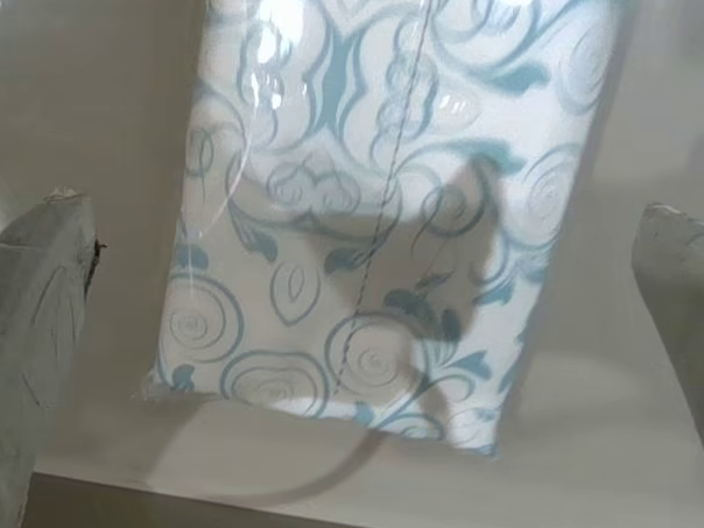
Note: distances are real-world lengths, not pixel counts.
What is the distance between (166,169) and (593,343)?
0.155 meters

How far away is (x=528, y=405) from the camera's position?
27.0 cm

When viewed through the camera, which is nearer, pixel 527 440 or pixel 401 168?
pixel 401 168

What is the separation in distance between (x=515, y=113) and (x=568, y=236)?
0.072 metres

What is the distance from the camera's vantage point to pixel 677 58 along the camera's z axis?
236 millimetres

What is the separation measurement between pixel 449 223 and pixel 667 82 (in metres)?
0.093

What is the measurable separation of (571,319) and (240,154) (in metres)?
0.131

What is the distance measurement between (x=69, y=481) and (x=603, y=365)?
0.639 ft

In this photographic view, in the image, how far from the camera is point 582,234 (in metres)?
0.251

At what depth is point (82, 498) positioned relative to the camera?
26.4 cm

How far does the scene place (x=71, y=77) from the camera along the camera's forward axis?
0.232 metres

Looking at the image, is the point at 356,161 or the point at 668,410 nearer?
the point at 356,161

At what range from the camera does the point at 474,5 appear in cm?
18.1

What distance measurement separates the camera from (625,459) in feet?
0.912

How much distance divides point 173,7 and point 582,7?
4.64 inches

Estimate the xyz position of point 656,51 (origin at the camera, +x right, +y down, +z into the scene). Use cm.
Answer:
(9.2, -6.4, 23.5)

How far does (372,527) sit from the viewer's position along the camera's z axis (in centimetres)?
28.2

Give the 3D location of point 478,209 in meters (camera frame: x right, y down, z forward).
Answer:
(0.032, -0.014, 0.198)

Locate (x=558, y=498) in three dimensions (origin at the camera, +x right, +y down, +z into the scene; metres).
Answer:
(0.075, 0.086, 0.282)

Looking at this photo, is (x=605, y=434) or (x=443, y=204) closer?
(x=443, y=204)

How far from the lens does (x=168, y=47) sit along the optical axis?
9.03 inches
